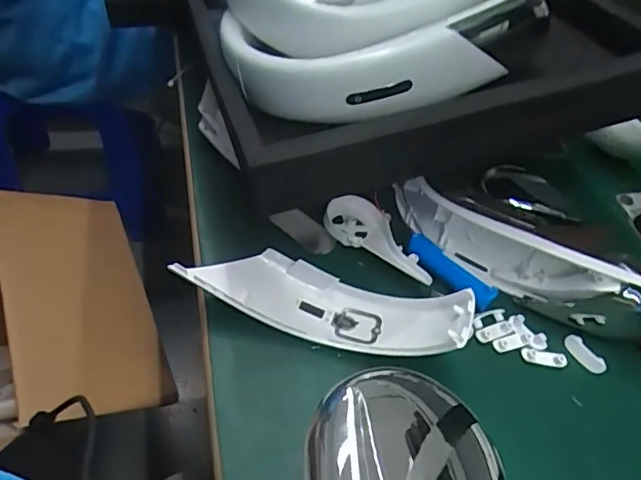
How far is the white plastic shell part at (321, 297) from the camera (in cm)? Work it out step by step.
Edge pixels: (167, 268), (473, 331)
Physical size ~ 19.6 cm
Size in pixels = sqrt((473 - 167)**2 + (331 - 268)**2) = 312 px
Focal length ~ 540 px
Depth = focal length * physical size / size in pixels = 540 * 19.6 / 312 = 33.9 cm
